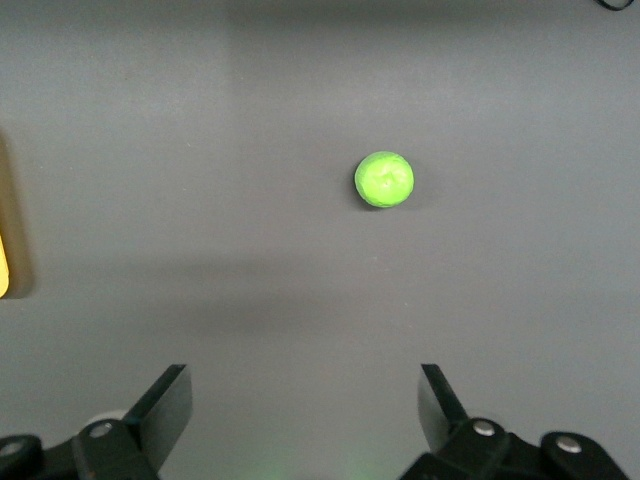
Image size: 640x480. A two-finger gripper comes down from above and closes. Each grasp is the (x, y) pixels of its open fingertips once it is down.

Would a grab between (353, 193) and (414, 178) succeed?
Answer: Yes

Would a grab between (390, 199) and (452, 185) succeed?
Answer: No

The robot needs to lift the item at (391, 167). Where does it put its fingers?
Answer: [[368, 211], [397, 146]]

